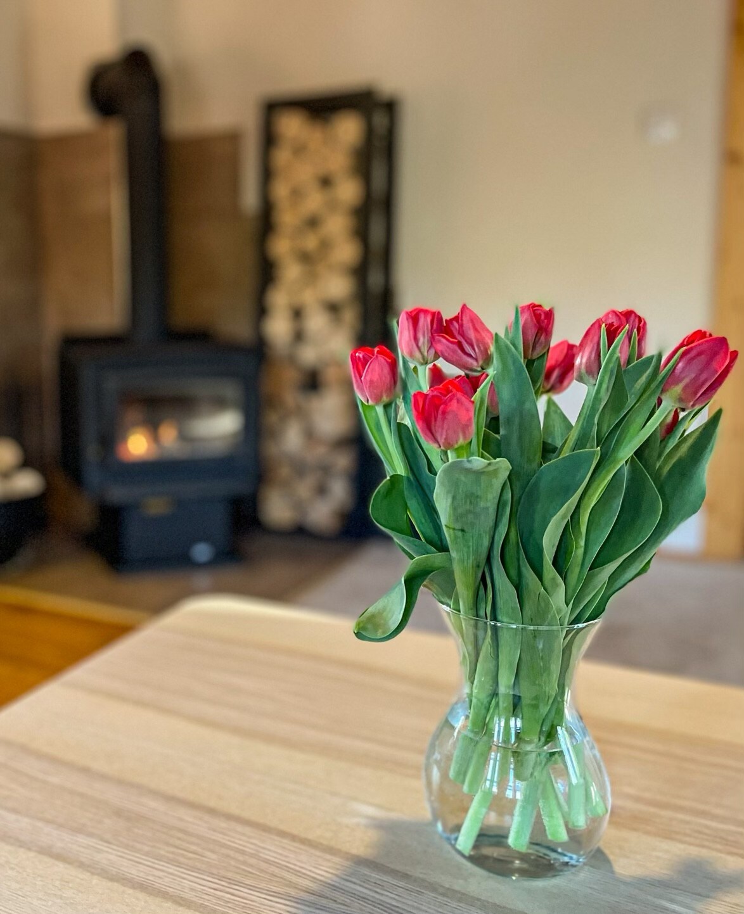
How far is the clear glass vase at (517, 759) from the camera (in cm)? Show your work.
Edges: (517, 625), (517, 878)
True size ≈ 19.6 cm
Size in pixels = 878 - 625 = 253 px
Focal length ≈ 880 px
Distance = focal length · true size / size in pixels = 880 · 19.6 / 253 = 68.2 cm
